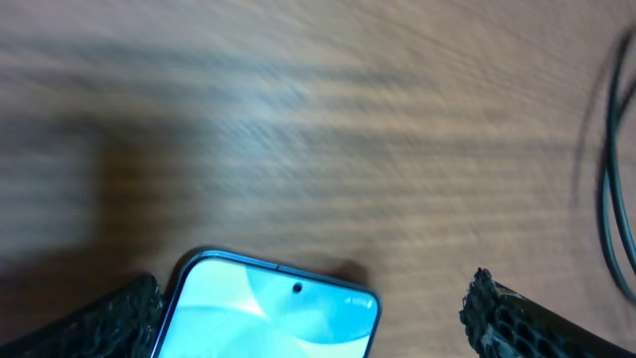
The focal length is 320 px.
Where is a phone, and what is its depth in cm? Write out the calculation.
Position in the image: (254, 308)
Endpoints: (168, 304), (381, 304)
Size in the image = 381 - 168 = 213 px
Actual size ≈ 7.9 cm
Distance from the camera = focal length × actual size / size in the image = 320 × 7.9 / 213 = 11.9 cm
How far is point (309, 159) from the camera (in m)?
0.116
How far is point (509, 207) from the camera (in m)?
0.165
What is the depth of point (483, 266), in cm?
15.9
